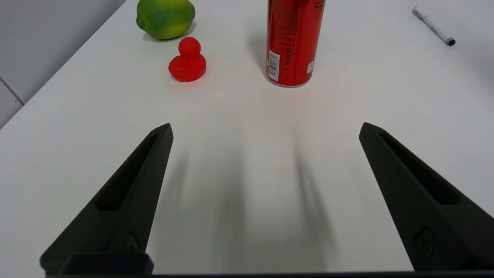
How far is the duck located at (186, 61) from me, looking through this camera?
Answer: roughly 0.297 meters
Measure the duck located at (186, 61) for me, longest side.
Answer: roughly 0.051 meters
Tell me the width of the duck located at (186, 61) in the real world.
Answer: roughly 0.035 meters
